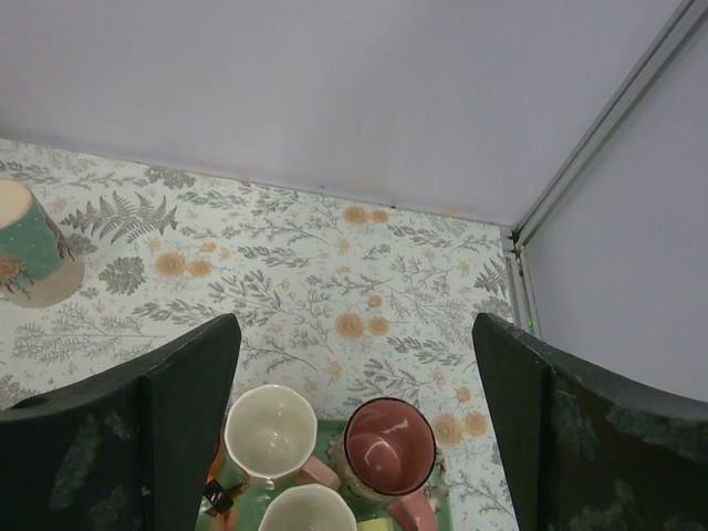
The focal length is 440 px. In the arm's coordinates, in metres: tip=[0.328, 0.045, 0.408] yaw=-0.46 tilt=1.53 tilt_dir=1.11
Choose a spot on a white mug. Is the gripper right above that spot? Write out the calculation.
White mug: at (313, 508)
Spot straight below the gripper: (307, 491)
Error right in the image ~ 0.007 m
Error up in the image ~ -0.009 m
Image right, in the arm's axes = (cos(yaw), sin(yaw)) = (cos(-0.46), sin(-0.46)) = (0.896, -0.444)
Image up, in the arm's axes = (-sin(yaw), cos(yaw)) = (0.444, 0.896)
Move = error right * image right + error up * image up = 0.007 * (0.896, -0.444) + (-0.009) * (0.444, 0.896) = (0.002, -0.011) m
New position = tip + move = (0.328, 0.045) + (0.002, -0.011) = (0.330, 0.034) m
Length of the move = sqrt(0.002**2 + (-0.011)**2) = 0.011 m
Lined up (within 0.02 m)? 0.011 < 0.02, so yes
